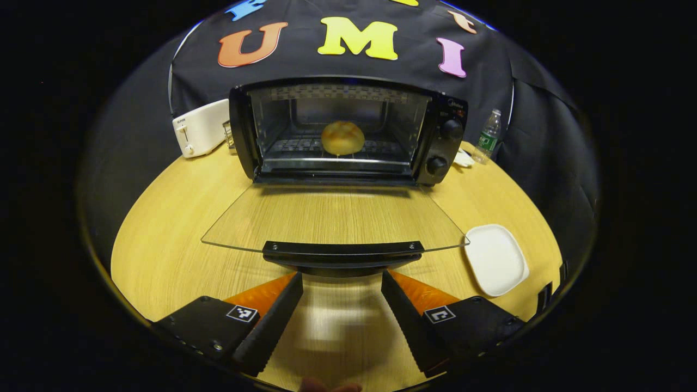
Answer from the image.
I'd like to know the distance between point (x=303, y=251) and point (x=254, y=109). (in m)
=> 0.22
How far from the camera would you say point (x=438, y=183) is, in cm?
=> 27
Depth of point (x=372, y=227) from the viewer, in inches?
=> 9
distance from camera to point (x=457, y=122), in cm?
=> 19
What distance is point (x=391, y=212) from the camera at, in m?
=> 0.25
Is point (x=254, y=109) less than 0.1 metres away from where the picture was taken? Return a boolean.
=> false
